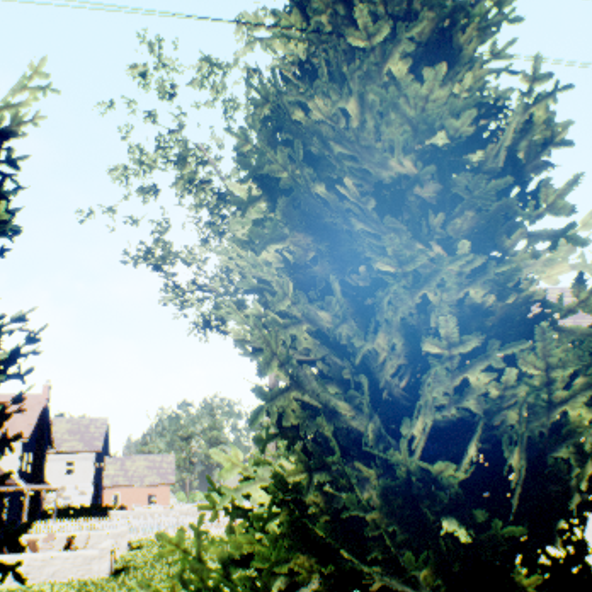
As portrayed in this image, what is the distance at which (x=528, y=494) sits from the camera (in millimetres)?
4799

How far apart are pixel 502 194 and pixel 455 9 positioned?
2021 mm

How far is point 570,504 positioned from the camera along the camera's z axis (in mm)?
4355

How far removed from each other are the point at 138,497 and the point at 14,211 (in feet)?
272

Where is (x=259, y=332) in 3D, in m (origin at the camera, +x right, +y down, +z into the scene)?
(-0.27, 0.26, 4.08)

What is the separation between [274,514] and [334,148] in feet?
11.2

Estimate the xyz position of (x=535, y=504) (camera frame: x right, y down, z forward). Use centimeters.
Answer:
(210, 182, 494)

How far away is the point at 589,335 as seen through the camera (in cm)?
442

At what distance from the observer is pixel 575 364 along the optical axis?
3772 mm

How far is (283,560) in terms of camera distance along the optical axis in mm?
4293

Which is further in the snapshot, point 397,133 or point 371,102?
point 371,102

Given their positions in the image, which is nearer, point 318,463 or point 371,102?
point 318,463

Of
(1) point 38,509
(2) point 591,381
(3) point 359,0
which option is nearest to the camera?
(2) point 591,381

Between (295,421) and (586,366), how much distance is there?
8.26ft

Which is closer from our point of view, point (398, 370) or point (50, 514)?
point (398, 370)

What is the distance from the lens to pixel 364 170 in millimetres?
5738

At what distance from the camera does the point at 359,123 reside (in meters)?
5.51

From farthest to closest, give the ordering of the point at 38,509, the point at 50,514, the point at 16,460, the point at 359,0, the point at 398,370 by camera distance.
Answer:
1. the point at 50,514
2. the point at 38,509
3. the point at 16,460
4. the point at 359,0
5. the point at 398,370

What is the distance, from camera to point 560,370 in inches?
151

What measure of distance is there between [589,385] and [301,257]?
8.19ft

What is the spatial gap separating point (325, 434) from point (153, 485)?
3290 inches

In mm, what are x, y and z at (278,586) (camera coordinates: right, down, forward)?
(-164, 2634, 5124)

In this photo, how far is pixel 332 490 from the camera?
14.9ft
